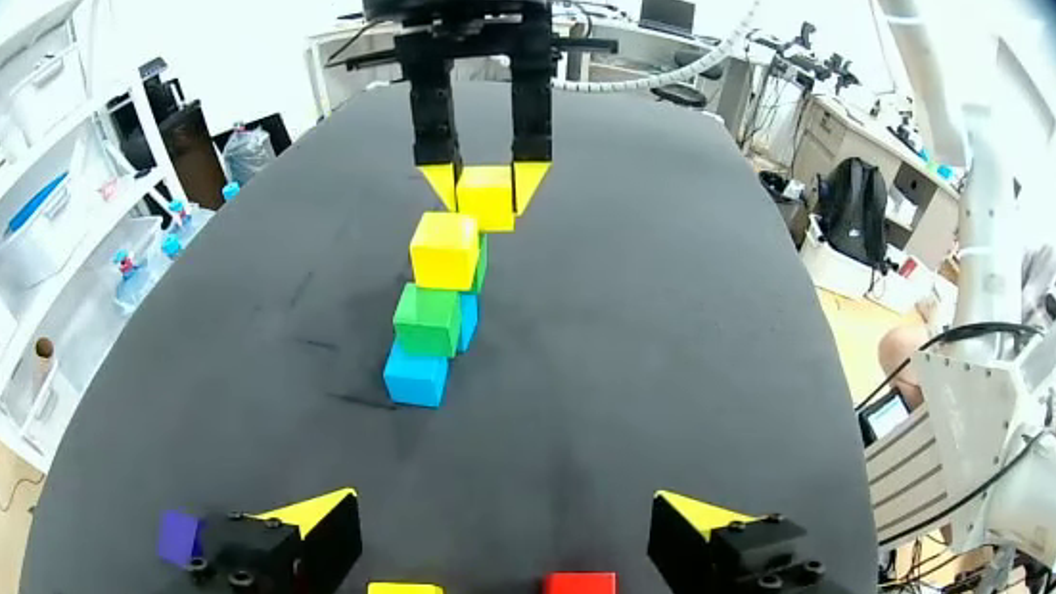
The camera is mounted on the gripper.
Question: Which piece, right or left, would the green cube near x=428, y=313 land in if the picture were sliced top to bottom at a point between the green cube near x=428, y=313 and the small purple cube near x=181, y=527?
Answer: right

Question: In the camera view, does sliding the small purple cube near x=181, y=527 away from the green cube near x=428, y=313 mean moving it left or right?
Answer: left

